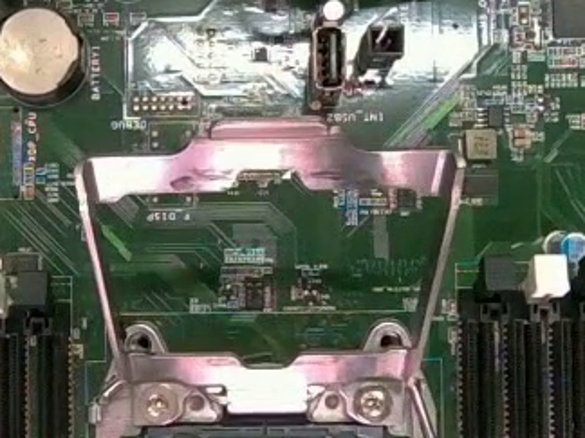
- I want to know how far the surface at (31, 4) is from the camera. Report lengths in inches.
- About 6.5 inches.
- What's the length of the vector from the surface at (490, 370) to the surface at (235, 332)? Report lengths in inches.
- It's about 2.2 inches.
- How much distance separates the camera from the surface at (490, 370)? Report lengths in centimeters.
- I'd say 16.1 centimeters.
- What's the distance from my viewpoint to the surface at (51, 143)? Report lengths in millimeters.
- Somewhere near 161 millimeters.
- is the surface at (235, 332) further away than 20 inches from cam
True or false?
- False.
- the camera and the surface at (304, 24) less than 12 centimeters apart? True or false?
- False.
